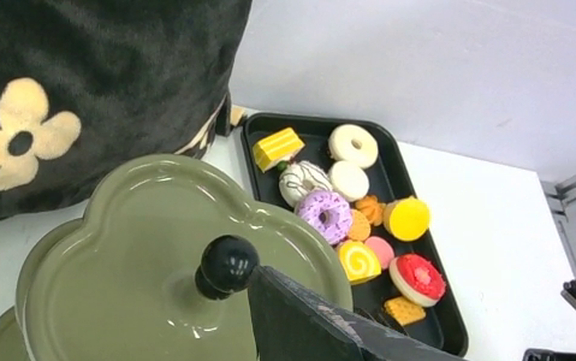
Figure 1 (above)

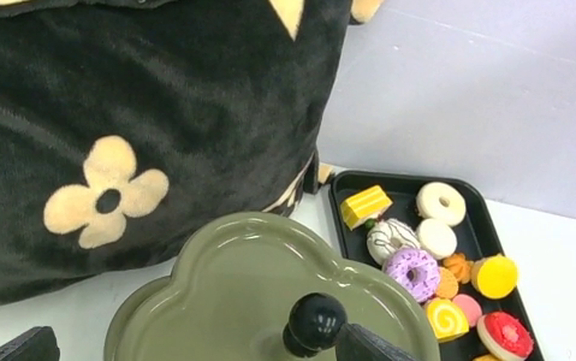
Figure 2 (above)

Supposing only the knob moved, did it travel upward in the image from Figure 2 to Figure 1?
yes

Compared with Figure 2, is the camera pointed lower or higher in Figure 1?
lower

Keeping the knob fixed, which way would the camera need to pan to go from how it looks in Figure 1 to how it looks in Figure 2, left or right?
left

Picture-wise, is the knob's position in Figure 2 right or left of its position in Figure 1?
right

